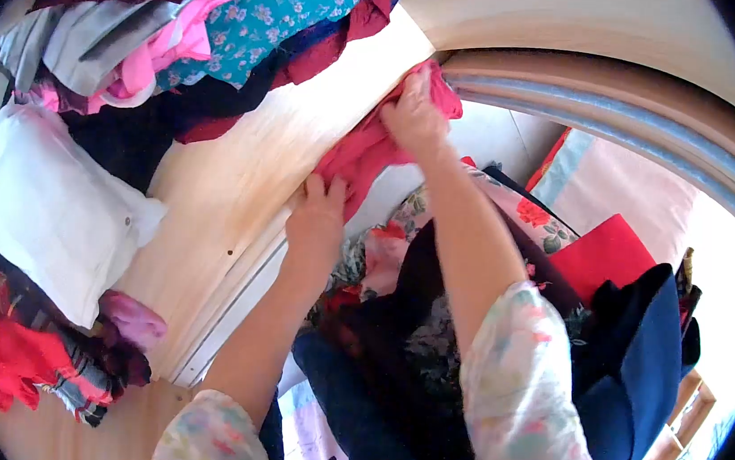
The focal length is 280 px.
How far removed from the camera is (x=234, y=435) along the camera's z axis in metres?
0.15

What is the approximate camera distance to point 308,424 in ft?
1.96

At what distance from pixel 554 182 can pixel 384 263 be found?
44.3cm

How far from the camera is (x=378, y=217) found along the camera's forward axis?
59.8 cm

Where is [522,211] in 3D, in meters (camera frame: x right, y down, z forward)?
(0.278, -0.033, 0.436)

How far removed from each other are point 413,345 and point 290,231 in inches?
9.26

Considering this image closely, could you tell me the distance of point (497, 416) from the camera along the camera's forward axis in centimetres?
12.9

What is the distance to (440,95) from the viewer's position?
0.37m

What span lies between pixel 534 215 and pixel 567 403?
0.37 m

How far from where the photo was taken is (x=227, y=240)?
352 mm

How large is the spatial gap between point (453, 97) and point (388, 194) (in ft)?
0.88

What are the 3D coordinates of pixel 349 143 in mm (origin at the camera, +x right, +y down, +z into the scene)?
(-23, -112, 346)

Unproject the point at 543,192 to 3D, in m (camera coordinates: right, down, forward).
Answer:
(0.411, -0.088, 0.541)

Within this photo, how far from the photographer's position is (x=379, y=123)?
34.3 cm

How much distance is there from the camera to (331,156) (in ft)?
1.13

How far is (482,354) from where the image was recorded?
17.1cm
